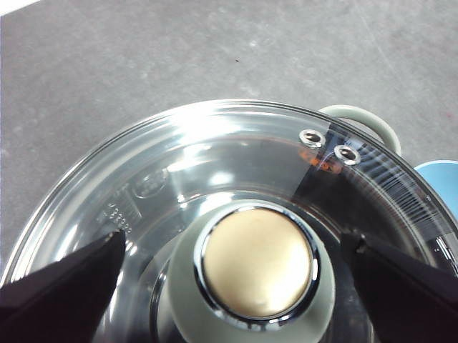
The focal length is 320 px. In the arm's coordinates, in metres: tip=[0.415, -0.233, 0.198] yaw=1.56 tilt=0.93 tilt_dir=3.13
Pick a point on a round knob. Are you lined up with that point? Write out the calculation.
Round knob: pixel (257, 266)
Spot straight below the gripper: (234, 237)
Offset right in the image: about 0.009 m
Offset up in the image: about -0.015 m
Image right, in the arm's axes = (cos(yaw), sin(yaw)) = (cos(1.56), sin(1.56)) = (0.011, 1.000)
Image up, in the arm's axes = (-sin(yaw), cos(yaw)) = (-1.000, 0.011)
Move = offset right * image right + offset up * image up = 0.009 * (0.011, 1.000) + (-0.015) * (-1.000, 0.011) = (0.015, 0.009) m
Target = tip + move = (0.415, -0.233) + (0.015, 0.009) = (0.430, -0.224) m
Length of the move = sqrt(0.015^2 + 0.009^2) = 0.017 m
Lined up (within 0.02 m)? 0.017 < 0.02, so yes
